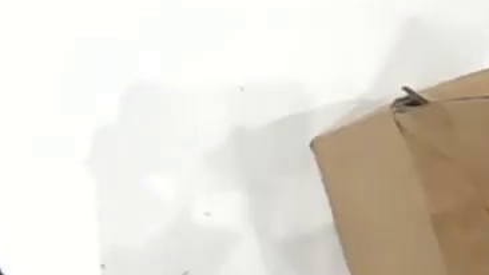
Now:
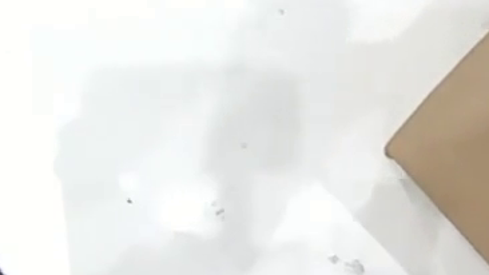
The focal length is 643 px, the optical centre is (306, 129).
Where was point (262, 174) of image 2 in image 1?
[224, 237]
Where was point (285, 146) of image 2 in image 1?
[245, 211]
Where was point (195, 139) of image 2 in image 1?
[163, 207]
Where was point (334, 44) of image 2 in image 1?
[290, 117]
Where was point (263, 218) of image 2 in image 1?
out of view
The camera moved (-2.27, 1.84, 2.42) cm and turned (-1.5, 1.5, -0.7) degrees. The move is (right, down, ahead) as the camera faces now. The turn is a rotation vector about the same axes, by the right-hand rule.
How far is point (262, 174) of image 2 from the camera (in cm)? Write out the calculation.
In image 1: (224, 237)
Lens distortion: small
Without the rotation = (224, 237) rotated by (1.5, -1.5, 0.7) degrees = (206, 219)
Parallax in x = 206 - 262 = -56 px
Pixels from centre = 206 - 306 = -100 px
Depth = (focal length × move right - pixels from centre × move ahead) / parallax = (643 × (-2.27) - (-100) × 2.42) / (-56) = (-1459.61 - (-242)) / (-56) = -1217.61 / (-56) = 21.7 cm
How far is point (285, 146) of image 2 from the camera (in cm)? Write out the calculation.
In image 1: (245, 211)
Lens distortion: small
Without the rotation = (245, 211) rotated by (1.5, -1.5, 0.7) degrees = (227, 193)
Parallax in x = 227 - 285 = -58 px
Pixels from centre = 227 - 306 = -79 px
Depth = (focal length × move right - pixels from centre × move ahead) / parallax = (643 × (-2.27) - (-79) × 2.42) / (-58) = (-1459.61 - (-191.18)) / (-58) = -1268.43 / (-58) = 21.9 cm
